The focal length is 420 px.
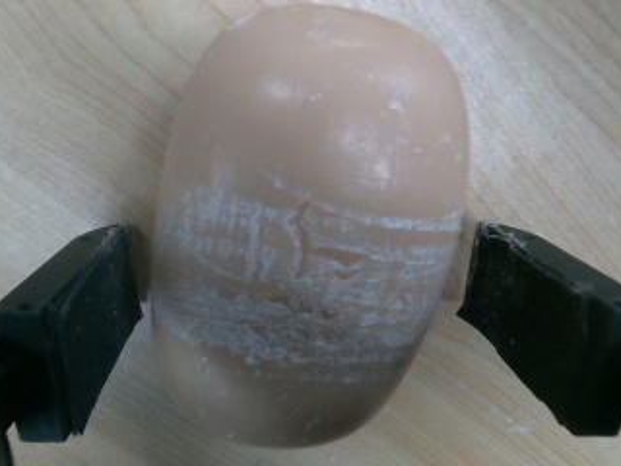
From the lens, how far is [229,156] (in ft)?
0.214

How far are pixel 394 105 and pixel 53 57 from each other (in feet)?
0.225

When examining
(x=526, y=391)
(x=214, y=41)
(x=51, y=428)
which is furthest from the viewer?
(x=526, y=391)

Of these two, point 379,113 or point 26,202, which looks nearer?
point 379,113

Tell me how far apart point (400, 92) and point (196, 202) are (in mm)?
37

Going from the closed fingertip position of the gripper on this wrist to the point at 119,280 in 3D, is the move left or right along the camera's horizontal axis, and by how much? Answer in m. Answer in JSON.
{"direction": "left", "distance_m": 0.036}

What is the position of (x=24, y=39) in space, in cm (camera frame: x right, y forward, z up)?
(-5.7, 8.0, 3.9)

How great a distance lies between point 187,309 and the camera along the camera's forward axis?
0.072 m

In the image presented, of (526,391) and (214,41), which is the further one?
(526,391)

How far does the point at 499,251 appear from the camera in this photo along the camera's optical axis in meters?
0.083

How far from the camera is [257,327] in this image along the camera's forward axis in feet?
0.234

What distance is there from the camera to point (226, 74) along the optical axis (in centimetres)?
6.7

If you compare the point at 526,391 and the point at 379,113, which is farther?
the point at 526,391

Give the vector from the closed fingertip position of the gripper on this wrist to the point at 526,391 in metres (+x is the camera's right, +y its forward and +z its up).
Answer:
(0.061, 0.010, -0.038)

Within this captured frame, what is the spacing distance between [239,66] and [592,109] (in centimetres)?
8.1

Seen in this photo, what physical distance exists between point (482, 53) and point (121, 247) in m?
0.084

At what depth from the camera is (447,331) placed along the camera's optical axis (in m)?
0.114

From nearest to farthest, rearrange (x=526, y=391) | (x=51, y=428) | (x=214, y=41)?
(x=51, y=428) < (x=214, y=41) < (x=526, y=391)

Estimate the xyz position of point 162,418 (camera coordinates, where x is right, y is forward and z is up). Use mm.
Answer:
(-41, 114, -51)

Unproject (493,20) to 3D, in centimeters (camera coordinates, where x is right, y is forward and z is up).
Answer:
(3.8, 8.9, 4.4)

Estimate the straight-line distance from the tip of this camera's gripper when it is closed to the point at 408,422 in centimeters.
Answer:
5.6

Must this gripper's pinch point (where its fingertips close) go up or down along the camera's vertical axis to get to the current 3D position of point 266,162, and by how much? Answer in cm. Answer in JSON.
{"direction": "up", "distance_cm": 1.7}

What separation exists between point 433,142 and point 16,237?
9.3cm

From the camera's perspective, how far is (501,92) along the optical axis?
0.310 feet

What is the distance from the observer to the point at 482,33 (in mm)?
90

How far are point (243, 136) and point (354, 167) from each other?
0.018 metres

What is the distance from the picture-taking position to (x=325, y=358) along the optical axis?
0.243ft
